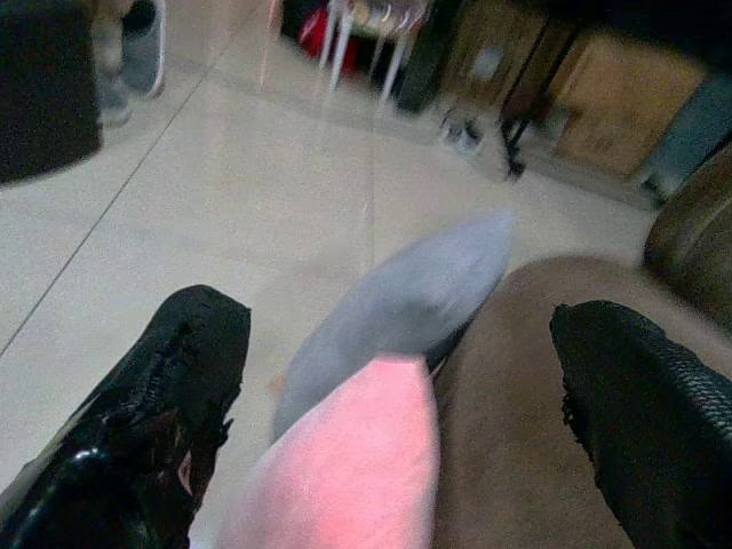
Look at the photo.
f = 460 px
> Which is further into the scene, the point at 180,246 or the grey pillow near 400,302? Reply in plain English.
I'd go with the point at 180,246.
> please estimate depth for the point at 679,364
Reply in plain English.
Roughly 0.071 meters from the viewpoint.
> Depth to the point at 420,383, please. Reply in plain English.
Its depth is about 0.414 meters.
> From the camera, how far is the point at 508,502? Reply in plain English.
It's roughly 0.319 meters from the lens.
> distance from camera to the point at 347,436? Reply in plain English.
Around 0.370 meters.
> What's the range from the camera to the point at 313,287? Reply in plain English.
Maybe 0.991 meters.
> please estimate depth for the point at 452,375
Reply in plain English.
About 0.445 meters from the camera.
